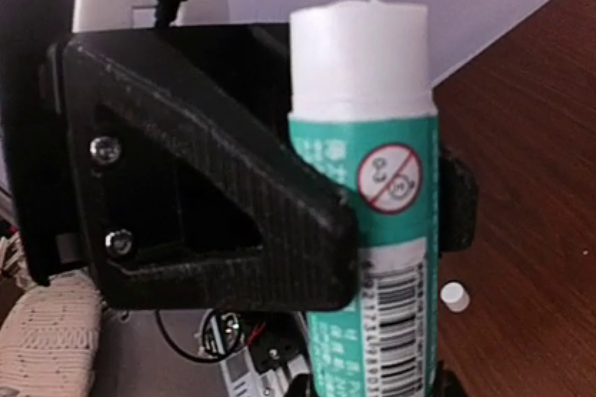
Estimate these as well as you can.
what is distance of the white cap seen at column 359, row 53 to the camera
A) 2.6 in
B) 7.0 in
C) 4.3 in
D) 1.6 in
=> A)
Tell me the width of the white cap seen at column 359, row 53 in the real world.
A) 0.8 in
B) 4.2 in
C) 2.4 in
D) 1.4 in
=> A)
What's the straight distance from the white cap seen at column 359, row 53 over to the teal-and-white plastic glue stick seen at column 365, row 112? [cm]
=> 0.8 cm.
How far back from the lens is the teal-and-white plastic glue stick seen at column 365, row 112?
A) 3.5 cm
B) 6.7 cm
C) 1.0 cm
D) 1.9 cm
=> B)
